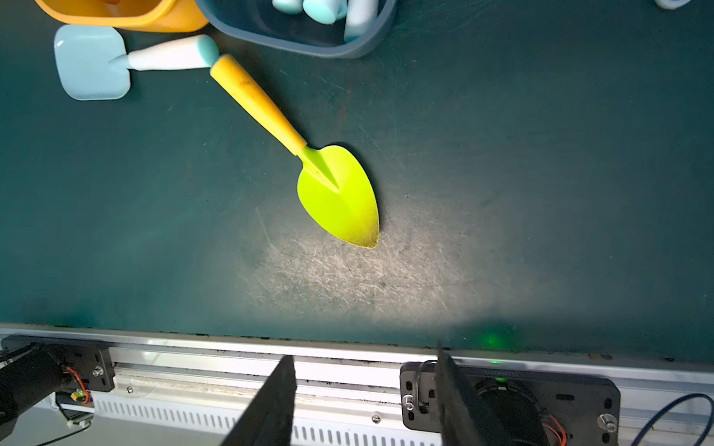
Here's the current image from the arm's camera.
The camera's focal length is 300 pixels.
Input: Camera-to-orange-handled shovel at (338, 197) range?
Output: 295 millimeters.
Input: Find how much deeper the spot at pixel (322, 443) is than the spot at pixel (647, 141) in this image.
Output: 146 millimeters.
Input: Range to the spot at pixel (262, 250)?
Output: 335 millimeters.
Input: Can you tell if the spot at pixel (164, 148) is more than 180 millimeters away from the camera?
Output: Yes.
